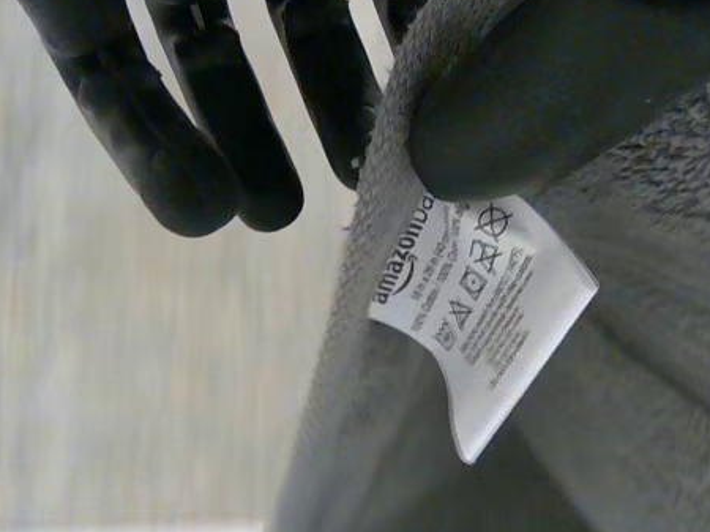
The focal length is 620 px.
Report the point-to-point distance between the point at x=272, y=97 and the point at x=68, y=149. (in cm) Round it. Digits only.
19
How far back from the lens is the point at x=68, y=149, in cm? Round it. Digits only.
56
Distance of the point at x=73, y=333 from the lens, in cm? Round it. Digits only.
58
